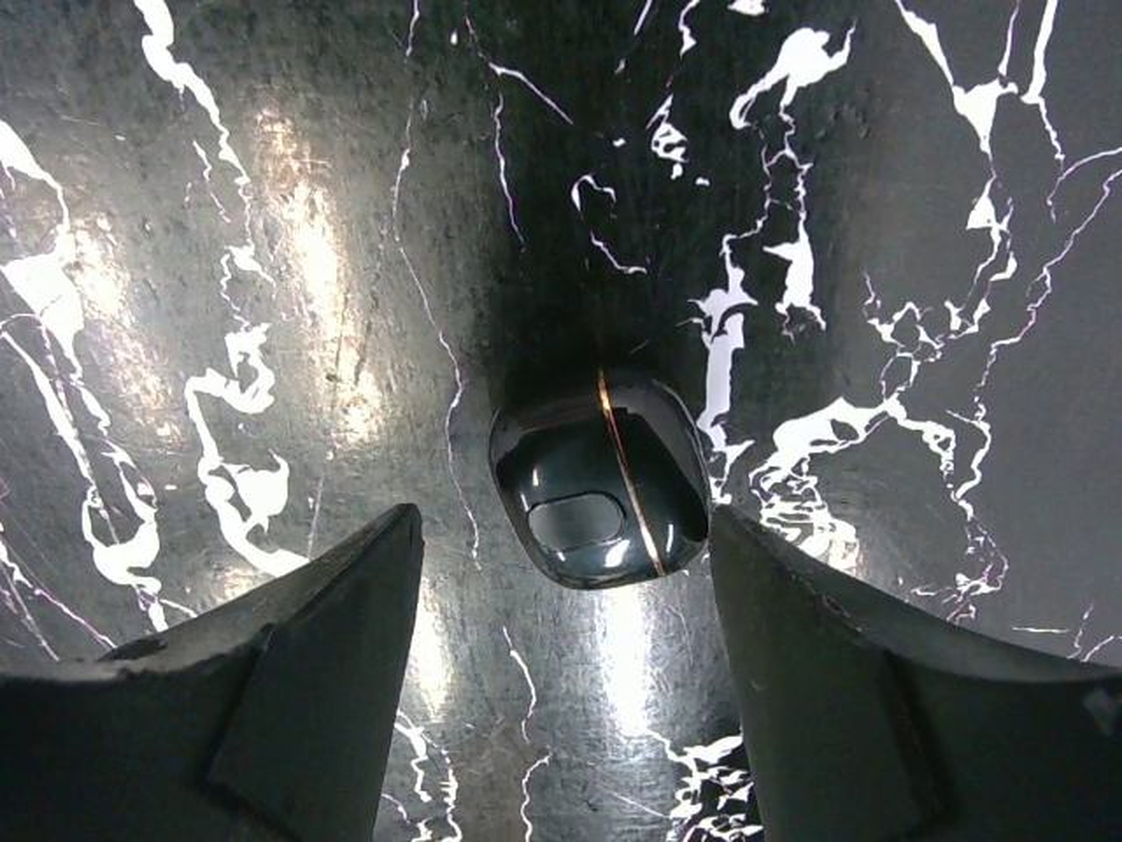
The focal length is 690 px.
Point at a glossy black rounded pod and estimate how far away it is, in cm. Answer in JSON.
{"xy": [598, 469], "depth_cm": 14.0}
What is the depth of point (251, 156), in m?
0.131
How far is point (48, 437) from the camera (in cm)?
16.5
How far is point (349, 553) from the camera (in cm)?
11.1
